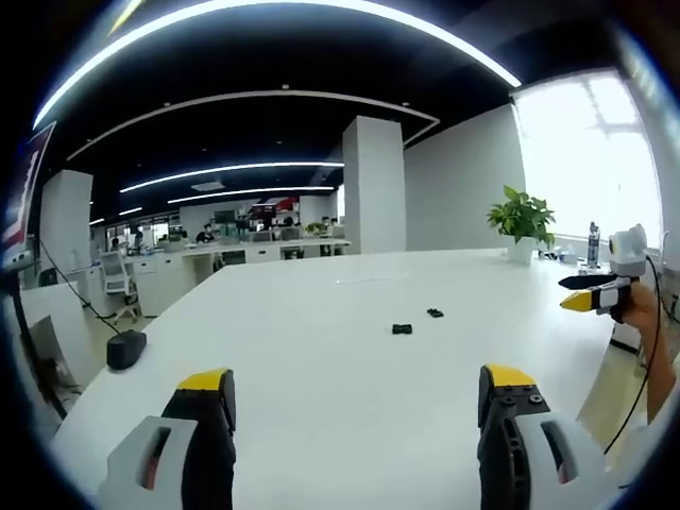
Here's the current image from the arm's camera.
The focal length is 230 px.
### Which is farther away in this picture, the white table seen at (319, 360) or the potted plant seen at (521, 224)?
The potted plant

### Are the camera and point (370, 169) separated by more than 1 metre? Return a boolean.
True

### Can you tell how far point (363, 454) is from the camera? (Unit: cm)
~11.0 centimetres

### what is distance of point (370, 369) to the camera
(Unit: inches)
~8.4 inches

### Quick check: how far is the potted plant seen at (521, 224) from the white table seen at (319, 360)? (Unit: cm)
~105.2 centimetres

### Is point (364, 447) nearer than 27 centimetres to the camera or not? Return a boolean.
True

